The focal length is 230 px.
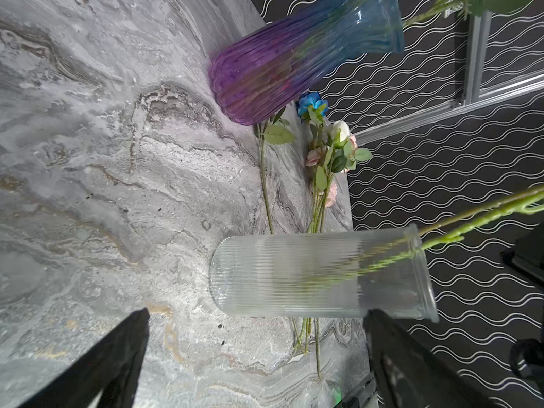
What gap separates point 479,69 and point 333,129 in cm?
45.6

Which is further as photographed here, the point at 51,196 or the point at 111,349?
the point at 51,196

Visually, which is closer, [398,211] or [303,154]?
[303,154]

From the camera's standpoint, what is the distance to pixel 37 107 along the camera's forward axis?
0.147 meters

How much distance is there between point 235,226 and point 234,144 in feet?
0.368

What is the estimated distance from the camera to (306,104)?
0.535m

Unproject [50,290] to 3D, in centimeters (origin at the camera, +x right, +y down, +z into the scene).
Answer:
(-14.5, 5.3, 14.4)

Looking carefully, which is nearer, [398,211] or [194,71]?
[194,71]

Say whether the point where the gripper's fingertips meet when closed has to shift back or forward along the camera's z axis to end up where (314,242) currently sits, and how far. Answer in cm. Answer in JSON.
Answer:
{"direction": "forward", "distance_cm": 12.8}

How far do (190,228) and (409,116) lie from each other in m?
0.872

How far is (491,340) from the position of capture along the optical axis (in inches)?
23.35

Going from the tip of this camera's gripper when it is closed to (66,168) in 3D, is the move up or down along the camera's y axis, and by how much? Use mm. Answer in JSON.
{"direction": "up", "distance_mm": 70}

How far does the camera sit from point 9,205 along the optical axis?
5.18 inches

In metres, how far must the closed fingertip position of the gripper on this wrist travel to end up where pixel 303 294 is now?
0.130

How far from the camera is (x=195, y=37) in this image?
0.294m

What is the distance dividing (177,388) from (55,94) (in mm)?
247

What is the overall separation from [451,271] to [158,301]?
759 millimetres

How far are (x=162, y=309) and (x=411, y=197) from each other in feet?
2.637

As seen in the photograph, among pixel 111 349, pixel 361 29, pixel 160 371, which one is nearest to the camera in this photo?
pixel 111 349

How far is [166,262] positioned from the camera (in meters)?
0.214

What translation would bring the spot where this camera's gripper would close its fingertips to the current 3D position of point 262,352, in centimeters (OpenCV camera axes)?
(-0.7, 13.6, 21.5)

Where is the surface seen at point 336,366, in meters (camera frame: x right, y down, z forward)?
(0.131, 0.312, 0.500)

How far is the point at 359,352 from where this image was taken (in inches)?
25.03

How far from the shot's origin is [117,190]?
0.186 meters

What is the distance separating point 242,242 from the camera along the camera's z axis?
0.853 ft

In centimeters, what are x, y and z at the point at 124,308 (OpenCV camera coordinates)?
(-11.8, 7.7, 17.9)

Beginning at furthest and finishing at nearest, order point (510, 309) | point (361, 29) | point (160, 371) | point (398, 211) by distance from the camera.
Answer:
1. point (398, 211)
2. point (510, 309)
3. point (361, 29)
4. point (160, 371)
